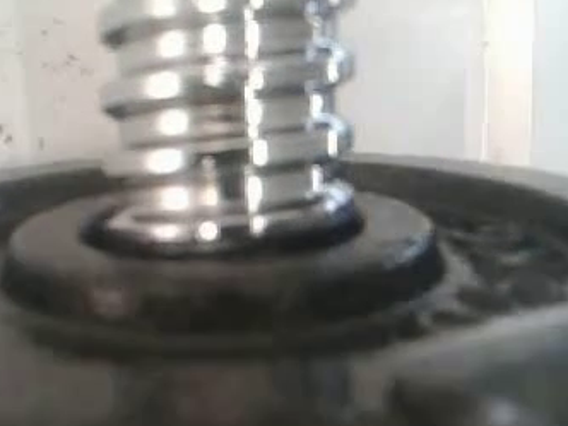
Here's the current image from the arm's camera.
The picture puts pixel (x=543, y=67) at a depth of 332 millimetres.
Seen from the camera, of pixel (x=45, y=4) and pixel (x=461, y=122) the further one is pixel (x=461, y=122).
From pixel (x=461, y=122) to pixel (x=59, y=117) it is 170 millimetres.
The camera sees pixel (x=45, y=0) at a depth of 123 millimetres.
